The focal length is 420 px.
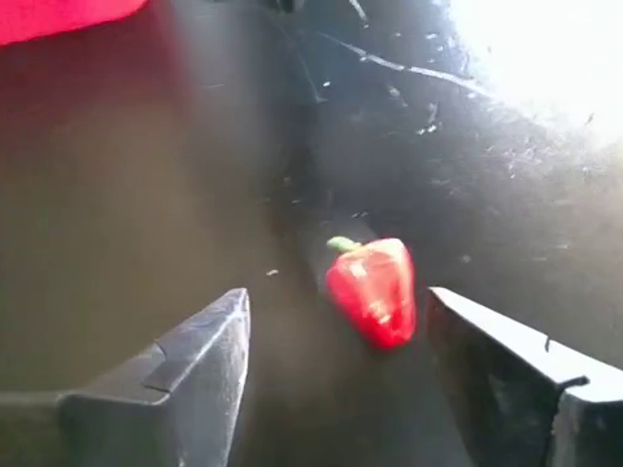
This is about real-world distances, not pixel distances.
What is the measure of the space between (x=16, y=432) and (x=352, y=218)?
14.7 cm

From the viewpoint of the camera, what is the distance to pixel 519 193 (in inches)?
6.98

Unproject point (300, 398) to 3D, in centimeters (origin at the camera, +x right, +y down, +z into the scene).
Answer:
(-0.4, 5.7, 14.6)

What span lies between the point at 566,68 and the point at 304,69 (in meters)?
0.13

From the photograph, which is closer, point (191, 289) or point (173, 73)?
point (191, 289)

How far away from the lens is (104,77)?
0.20 meters

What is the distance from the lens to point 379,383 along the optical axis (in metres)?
0.15

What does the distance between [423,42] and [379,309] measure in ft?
0.47

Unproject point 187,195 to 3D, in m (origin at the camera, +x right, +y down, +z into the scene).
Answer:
(-0.052, -0.016, 0.177)

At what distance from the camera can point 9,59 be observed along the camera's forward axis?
0.21 metres

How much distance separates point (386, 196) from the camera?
0.580 ft

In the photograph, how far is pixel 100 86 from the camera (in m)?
0.20

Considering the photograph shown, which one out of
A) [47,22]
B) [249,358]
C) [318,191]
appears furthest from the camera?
[47,22]

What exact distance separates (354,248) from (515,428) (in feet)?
0.33

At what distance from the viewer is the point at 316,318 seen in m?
0.16

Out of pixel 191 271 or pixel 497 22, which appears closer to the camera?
pixel 191 271

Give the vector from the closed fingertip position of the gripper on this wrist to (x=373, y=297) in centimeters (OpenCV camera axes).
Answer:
(1.2, 0.3, 3.6)

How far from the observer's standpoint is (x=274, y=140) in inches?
7.38

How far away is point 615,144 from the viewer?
7.35 inches

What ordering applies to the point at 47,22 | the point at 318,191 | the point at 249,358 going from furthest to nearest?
the point at 47,22 → the point at 318,191 → the point at 249,358

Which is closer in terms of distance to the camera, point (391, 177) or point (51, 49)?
point (391, 177)

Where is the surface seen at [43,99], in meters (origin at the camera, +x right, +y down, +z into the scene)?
(-0.128, -0.064, 0.198)

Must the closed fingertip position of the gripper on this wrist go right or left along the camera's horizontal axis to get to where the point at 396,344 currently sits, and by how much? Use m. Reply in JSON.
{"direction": "right", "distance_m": 0.022}

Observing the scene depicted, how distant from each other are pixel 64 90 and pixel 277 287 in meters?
0.14

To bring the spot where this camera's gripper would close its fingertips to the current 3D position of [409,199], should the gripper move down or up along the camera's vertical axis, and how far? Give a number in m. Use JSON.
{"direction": "up", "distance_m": 0.033}

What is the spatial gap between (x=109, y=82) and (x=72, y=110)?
0.02 m

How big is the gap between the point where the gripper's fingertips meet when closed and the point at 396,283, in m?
0.04
